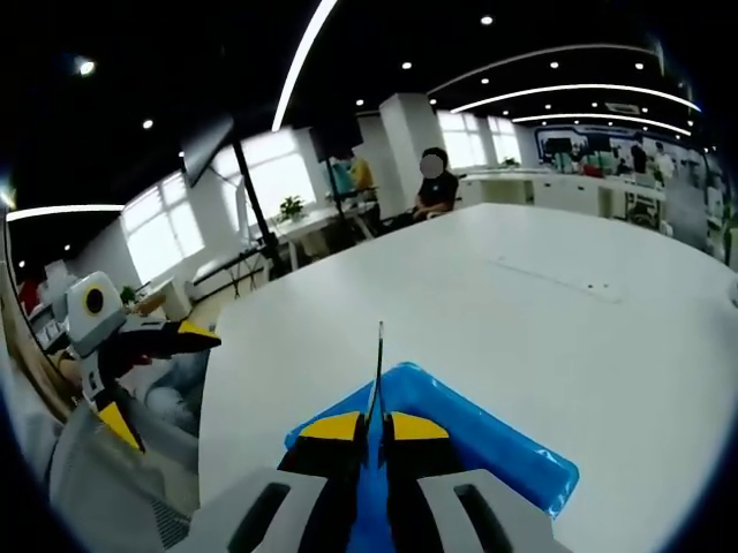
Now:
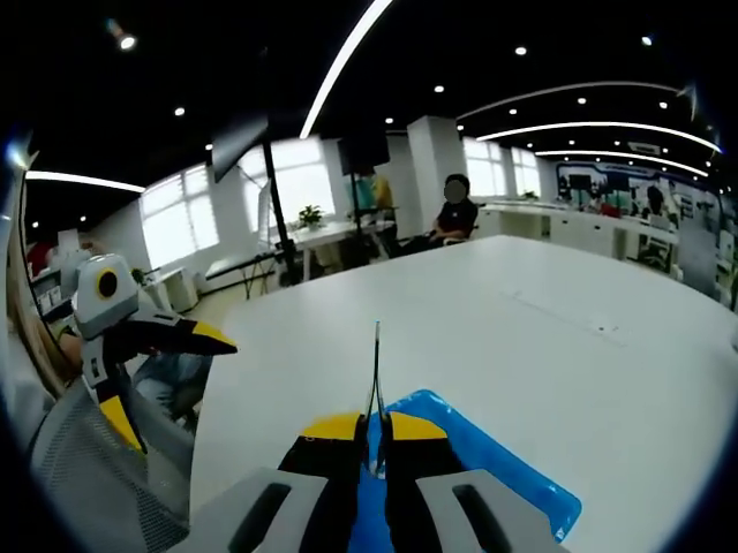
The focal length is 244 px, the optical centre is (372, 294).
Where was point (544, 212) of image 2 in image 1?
[526, 177]
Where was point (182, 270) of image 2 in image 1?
[172, 280]
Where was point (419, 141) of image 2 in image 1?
[392, 119]
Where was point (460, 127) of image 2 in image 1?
[433, 101]
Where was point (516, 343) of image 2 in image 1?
[503, 309]
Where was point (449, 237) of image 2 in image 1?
[432, 211]
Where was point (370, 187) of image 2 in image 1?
[348, 170]
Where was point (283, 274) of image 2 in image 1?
[271, 269]
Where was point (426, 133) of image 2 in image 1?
[398, 110]
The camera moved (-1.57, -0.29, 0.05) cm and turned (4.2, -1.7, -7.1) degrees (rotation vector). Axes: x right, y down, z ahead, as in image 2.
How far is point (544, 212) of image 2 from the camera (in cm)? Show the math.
In image 1: (526, 177)
Lens distortion: too large to triangulate
Depth by eye ≈ 201.2 cm
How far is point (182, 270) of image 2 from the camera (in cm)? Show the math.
In image 1: (172, 280)
Lens distortion: too large to triangulate
Depth by eye ≈ 286.4 cm
